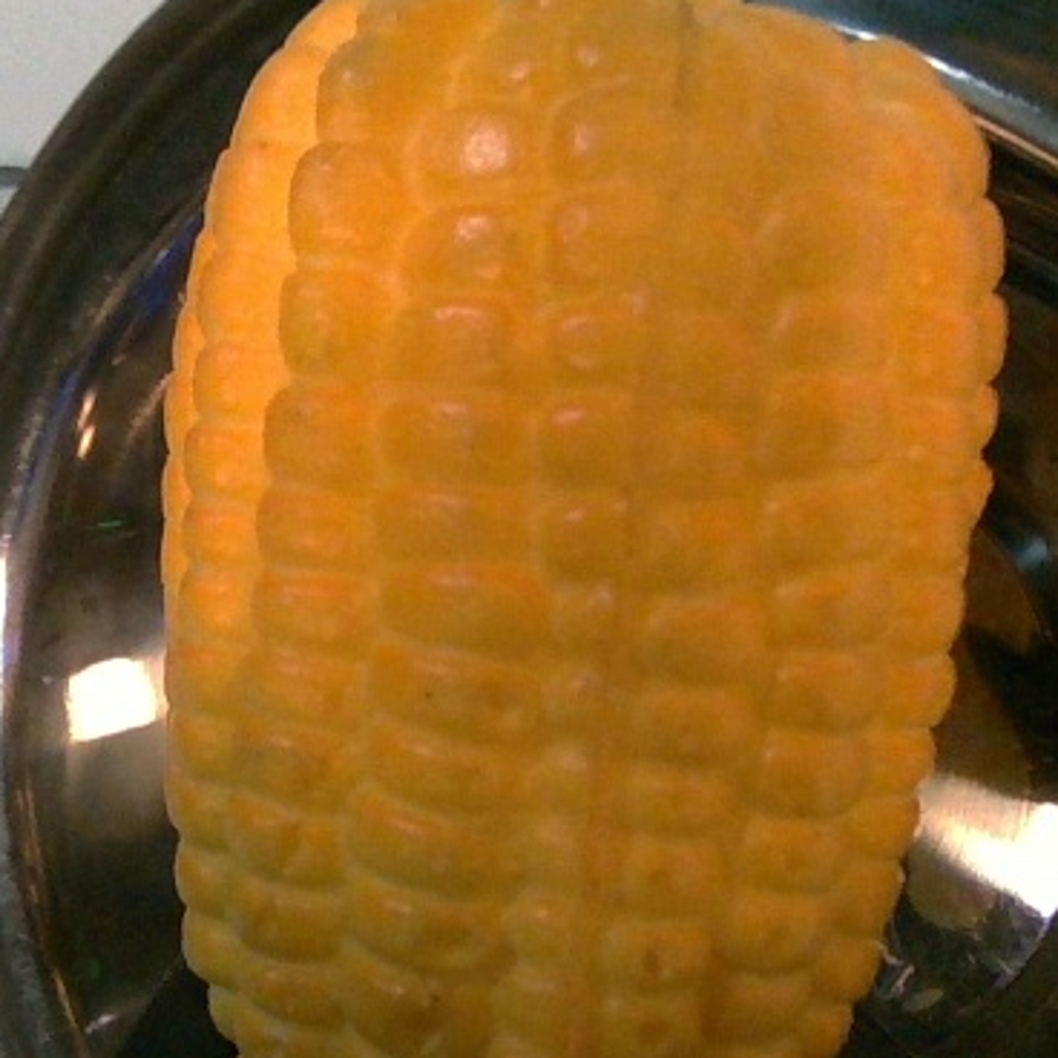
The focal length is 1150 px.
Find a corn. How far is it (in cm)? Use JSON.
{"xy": [593, 334], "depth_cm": 5.9}
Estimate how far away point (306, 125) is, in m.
0.065
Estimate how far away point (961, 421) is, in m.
0.063
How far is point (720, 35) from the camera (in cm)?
6.0
